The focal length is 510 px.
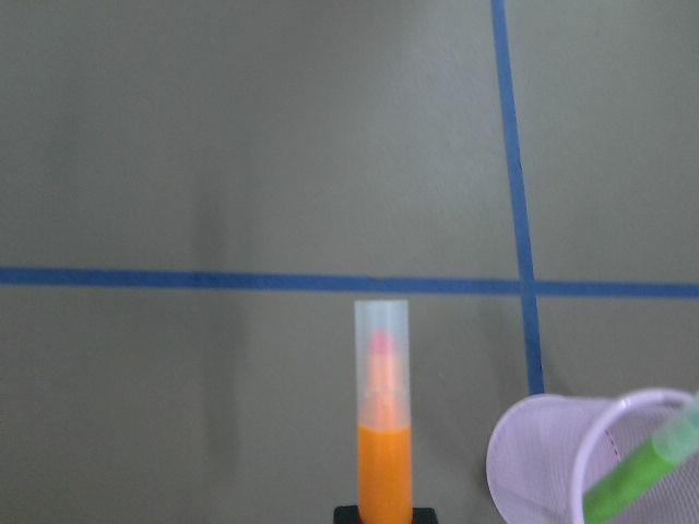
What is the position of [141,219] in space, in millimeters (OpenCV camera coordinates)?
(-125, -27, 305)

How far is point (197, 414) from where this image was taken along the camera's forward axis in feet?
0.933

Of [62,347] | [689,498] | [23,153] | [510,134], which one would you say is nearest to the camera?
[689,498]

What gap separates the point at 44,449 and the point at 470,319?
0.252 metres

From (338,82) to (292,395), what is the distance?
0.674 ft

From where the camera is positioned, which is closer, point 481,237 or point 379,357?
point 379,357

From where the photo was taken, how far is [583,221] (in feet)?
1.113

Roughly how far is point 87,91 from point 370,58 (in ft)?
0.605

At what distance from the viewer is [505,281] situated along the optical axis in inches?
12.73

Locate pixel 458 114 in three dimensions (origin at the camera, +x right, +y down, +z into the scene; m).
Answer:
(0.074, -0.102, 0.346)

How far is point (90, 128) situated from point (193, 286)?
4.73 inches

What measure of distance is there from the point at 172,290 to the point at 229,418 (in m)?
0.081

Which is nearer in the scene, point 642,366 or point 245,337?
point 245,337

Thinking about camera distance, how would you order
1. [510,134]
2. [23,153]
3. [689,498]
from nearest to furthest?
[689,498] → [23,153] → [510,134]

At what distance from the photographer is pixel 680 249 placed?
0.343m

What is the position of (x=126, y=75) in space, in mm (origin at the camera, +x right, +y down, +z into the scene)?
(-143, -121, 324)

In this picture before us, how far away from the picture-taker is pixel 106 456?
0.900 feet

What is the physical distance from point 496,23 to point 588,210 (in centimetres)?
15.0

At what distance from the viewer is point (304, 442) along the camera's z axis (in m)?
0.288

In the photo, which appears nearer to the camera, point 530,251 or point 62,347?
point 62,347

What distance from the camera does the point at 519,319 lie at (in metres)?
0.318

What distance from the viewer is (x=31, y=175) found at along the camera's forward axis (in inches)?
11.94

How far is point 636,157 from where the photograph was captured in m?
0.355
